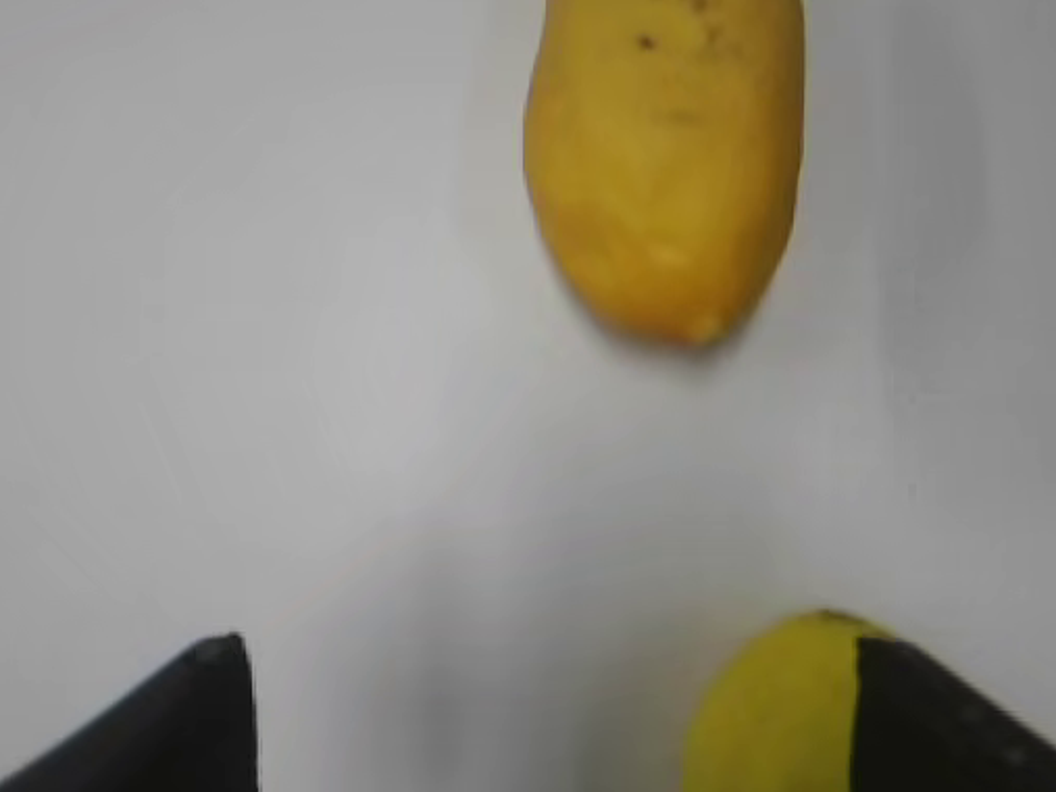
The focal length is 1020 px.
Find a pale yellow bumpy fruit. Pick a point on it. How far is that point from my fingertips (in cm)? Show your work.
Where the fingertips would meet: pixel (548, 707), depth ≈ 12.0 cm
Pale yellow bumpy fruit: pixel (669, 73), depth ≈ 20.1 cm
Ahead = object depth - fingertip depth = 20.1 - 12.0 = 8.1 cm
Right of the fingertips ≈ 2.5 cm
Down from the fingertips ≈ -10.3 cm
Straight-line distance = √(ahead² + right² + down²) = √(8.1² + 2.5² + (-10.3)²) = 13.3 cm
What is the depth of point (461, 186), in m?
0.25
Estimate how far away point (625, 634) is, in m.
0.24
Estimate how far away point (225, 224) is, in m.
0.25
